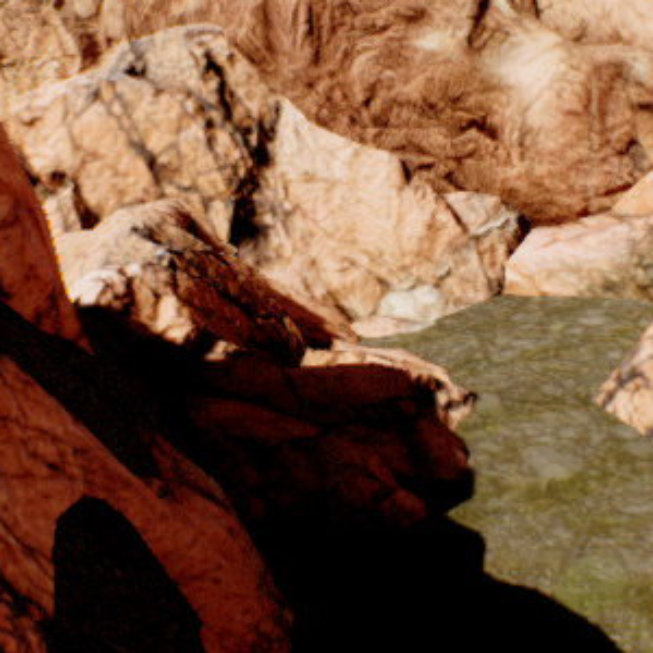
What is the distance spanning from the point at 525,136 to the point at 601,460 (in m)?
15.6

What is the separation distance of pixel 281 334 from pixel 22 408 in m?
12.7

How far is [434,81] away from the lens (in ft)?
85.3

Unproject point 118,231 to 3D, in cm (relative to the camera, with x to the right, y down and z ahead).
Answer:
(-545, -258, 1849)

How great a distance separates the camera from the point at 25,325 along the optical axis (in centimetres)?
882

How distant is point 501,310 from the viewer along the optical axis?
24.0 m

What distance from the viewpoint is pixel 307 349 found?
20.0 m

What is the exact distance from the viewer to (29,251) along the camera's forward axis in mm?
9740

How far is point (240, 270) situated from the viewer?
2291 cm

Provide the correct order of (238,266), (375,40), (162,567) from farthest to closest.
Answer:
(375,40) → (238,266) → (162,567)

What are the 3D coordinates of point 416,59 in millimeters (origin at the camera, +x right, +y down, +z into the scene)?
(3532, -10441, 26010)

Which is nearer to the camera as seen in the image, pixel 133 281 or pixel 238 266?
pixel 133 281

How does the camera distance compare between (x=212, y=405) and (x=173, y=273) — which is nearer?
(x=212, y=405)

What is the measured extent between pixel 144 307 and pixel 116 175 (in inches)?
481

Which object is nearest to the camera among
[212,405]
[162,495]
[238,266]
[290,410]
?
[162,495]

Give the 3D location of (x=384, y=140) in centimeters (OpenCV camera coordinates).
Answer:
(232, -747, 2694)

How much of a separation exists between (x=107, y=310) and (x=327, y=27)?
16.2m

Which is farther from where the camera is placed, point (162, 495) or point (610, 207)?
point (610, 207)

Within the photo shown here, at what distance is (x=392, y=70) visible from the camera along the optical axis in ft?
85.4

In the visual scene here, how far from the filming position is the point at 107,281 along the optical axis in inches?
630

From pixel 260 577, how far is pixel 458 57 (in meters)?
21.9

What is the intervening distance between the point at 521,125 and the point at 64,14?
22.6m

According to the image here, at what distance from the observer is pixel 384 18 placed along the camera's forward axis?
26201mm
